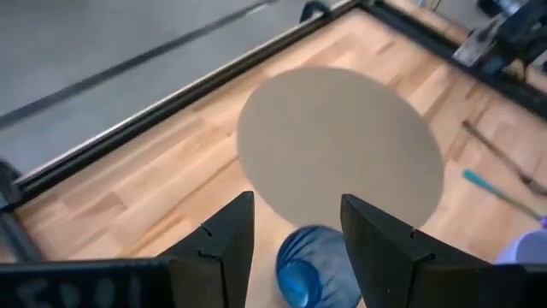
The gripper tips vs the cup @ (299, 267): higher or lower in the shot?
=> Higher
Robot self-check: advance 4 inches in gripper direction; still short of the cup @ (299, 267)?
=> Yes
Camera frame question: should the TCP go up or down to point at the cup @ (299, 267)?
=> Down
